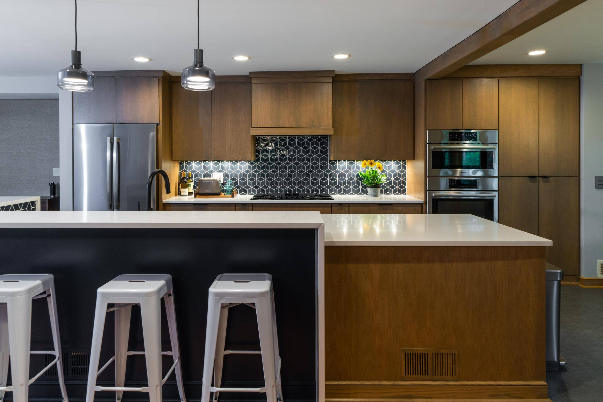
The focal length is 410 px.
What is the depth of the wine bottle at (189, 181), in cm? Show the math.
Edges: (189, 171), (191, 194)
Physical size: about 27.2 cm
Apparent size = sqrt((191 - 189)^2 + (194 - 171)^2) = 23 px
Depth = focal length * physical size / apparent size = 410 * 27.2 / 23 = 484.9 cm
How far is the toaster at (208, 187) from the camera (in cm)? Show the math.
Edges: (197, 187), (220, 186)
Physical size: about 25.7 cm
Apparent size = sqrt((220 - 197)^2 + (187 - 186)^2) = 23 px
Depth = focal length * physical size / apparent size = 410 * 25.7 / 23 = 458.1 cm
